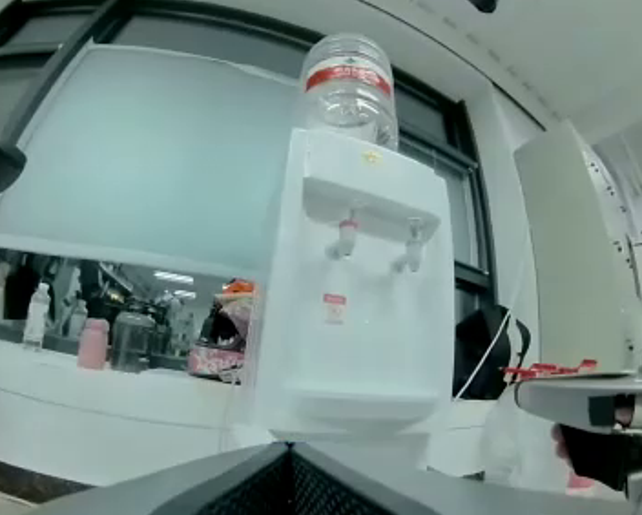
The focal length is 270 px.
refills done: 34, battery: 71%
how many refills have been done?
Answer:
34 refills have been done.
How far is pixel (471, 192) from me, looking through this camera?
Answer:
About 1.761 metres.
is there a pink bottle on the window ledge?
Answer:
yes, there is
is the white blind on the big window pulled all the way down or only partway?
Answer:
it's only partway down, with a gap left at the bottom.
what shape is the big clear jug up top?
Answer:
round, like a cylinder
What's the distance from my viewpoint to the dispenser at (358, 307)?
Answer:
About 0.389 metres.
